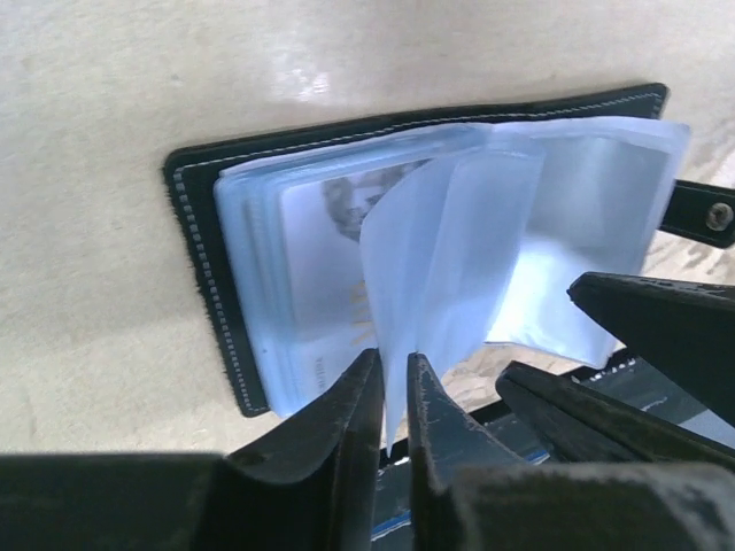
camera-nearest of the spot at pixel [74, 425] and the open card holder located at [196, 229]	the open card holder located at [196, 229]
